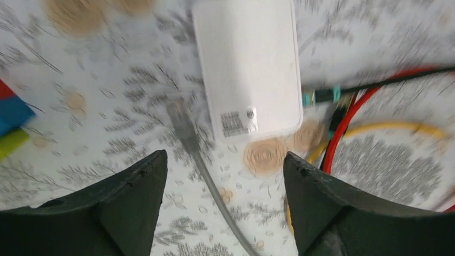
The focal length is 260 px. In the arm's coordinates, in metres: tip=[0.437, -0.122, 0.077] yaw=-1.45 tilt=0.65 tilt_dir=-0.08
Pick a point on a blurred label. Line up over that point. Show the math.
Blurred label: at (237, 122)
Spot straight below the gripper: (214, 133)
Gap right in the image ~ 0.018 m
Gap up in the image ~ 0.008 m
Image right, in the arm's axes = (cos(yaw), sin(yaw)) = (cos(-1.45), sin(-1.45)) = (0.121, -0.993)
Image up, in the arm's axes = (-sin(yaw), cos(yaw)) = (0.993, 0.121)
Move = gap right * image right + gap up * image up = 0.018 * (0.121, -0.993) + 0.008 * (0.993, 0.121) = (0.010, -0.017) m
Target = tip + move = (0.437, -0.122) + (0.010, -0.017) = (0.447, -0.139) m
Distance to move = sqrt(0.010**2 + (-0.017)**2) = 0.01972 m
Lined up before the move (within 0.02 m)? 0.01972 < 0.02, so yes
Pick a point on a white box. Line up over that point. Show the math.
White box: at (247, 53)
Spot straight below the gripper: (214, 133)
Gap right in the image ~ 0.025 m
Gap up in the image ~ 0.058 m
Image right, in the arm's axes = (cos(yaw), sin(yaw)) = (cos(-1.45), sin(-1.45)) = (0.121, -0.993)
Image up, in the arm's axes = (-sin(yaw), cos(yaw)) = (0.993, 0.121)
Move = gap right * image right + gap up * image up = 0.025 * (0.121, -0.993) + 0.058 * (0.993, 0.121) = (0.061, -0.018) m
Target = tip + move = (0.437, -0.122) + (0.061, -0.018) = (0.498, -0.140) m
Distance to move = sqrt(0.061**2 + (-0.018)**2) = 0.064 m
Lined up before the move (within 0.02 m)? 0.064 >= 0.02, so no
